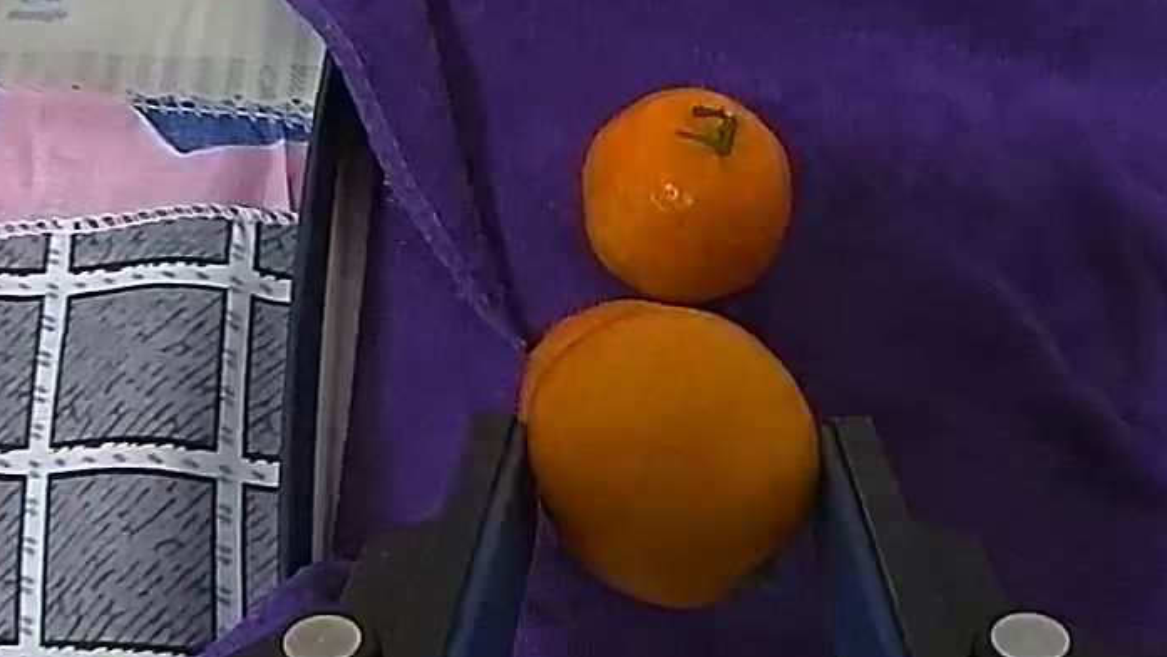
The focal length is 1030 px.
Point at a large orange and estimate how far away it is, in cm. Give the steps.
Location: (673, 444)
Edge pixels: (546, 505), (795, 385)
Size in the image = sqrt((795 - 546)**2 + (505 - 385)**2) = 276 px
Physical size ~ 3.1 cm
Depth = focal length * physical size / size in the image = 1030 * 3.1 / 276 = 11.6 cm
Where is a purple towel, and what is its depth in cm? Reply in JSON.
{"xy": [1027, 143], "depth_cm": 27.0}
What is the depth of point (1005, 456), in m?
0.22
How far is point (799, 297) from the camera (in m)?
0.23
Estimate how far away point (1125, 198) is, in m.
0.27
